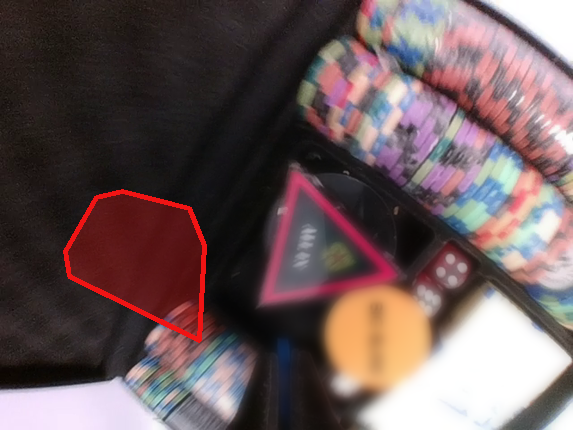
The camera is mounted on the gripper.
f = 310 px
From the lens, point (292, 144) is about 5 in away.
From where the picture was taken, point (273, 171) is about 5 in away.
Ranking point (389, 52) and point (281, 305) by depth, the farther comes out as point (281, 305).
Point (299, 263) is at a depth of 5 in.
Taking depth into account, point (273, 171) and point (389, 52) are 3 in apart.
